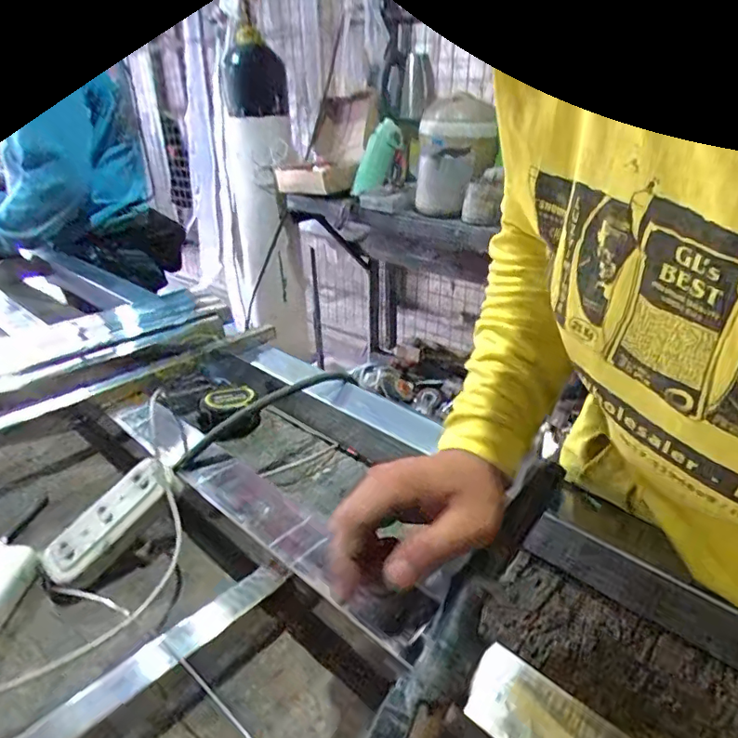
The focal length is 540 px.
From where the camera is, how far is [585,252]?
0.284m

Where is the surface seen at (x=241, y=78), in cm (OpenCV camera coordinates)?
(-40.5, -92.1, 170.2)

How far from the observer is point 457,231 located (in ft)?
4.563

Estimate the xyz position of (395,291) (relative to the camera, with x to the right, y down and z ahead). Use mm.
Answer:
(112, -329, 2275)

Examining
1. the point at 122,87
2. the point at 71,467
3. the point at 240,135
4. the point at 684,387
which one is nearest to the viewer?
the point at 684,387

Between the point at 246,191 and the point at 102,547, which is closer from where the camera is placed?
the point at 102,547

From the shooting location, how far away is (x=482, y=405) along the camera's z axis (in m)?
0.392

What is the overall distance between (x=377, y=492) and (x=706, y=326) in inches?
8.15

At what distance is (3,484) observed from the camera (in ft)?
1.817

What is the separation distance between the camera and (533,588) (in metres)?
0.432

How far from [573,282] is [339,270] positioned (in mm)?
2025

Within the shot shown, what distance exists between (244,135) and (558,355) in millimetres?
1599

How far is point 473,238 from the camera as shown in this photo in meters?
1.387

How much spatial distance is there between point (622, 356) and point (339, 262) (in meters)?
2.028

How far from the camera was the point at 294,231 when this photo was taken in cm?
187.2

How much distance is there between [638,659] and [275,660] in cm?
25.9

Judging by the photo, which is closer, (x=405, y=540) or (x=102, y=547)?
(x=405, y=540)

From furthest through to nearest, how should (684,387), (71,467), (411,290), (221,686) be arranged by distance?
(411,290), (71,467), (221,686), (684,387)

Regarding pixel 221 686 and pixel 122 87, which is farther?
pixel 122 87

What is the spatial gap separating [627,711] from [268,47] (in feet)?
6.467

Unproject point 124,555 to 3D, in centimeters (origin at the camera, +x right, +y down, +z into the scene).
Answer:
(-20.2, 15.4, 44.4)

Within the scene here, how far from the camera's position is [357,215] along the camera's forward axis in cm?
170.7

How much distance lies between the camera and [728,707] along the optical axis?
353mm
